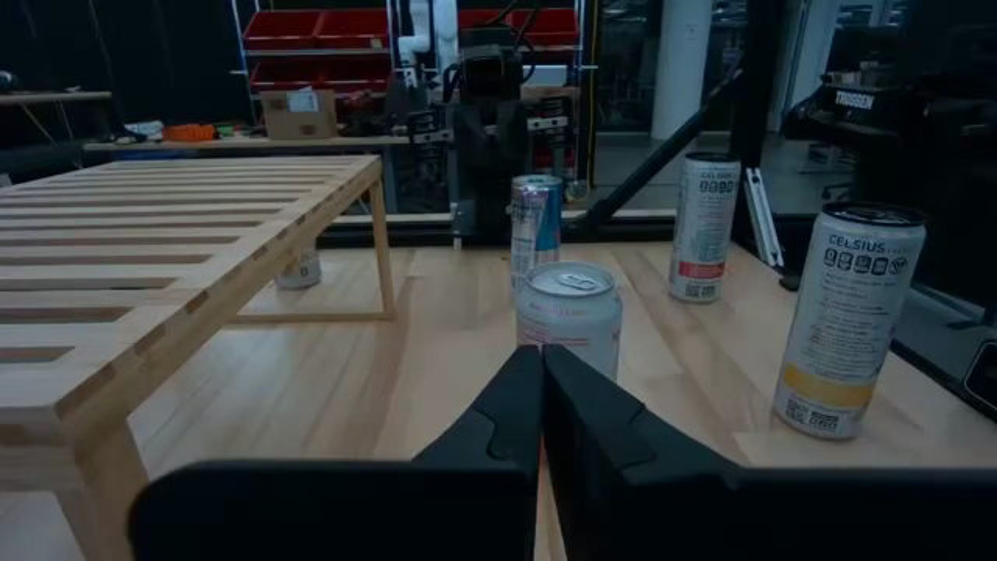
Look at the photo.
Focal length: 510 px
### How big is the sideways gap from the hand to the tall can @ column 866, row 240, and which way?
A: left: 20 cm
B: right: 20 cm
B

### How far must the fingertips go to be at the white can @ column 569, row 306?
A: 18 cm
B: 9 cm
A

### How far does the hand need to go straight ahead to be even with the tall can @ column 866, row 240?
A: 11 cm
B: 19 cm
B

### How far is the blue can @ column 538, row 189 from where the picture was taken?
A: 48 cm
B: 105 cm
C: 227 cm
A

